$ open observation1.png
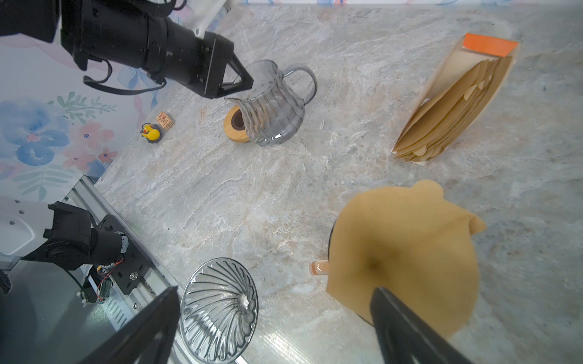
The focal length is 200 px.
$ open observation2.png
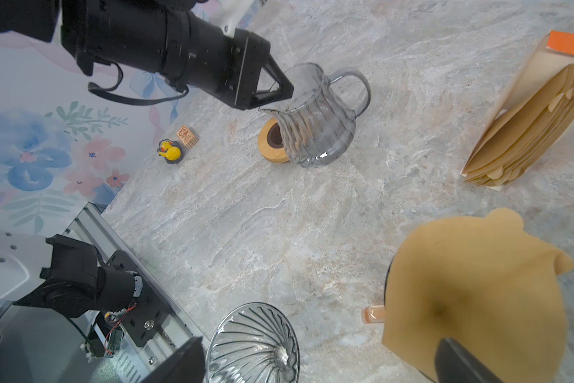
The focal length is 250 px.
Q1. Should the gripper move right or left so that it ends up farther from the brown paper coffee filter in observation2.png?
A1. left

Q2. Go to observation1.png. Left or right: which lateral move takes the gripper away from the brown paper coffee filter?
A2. left

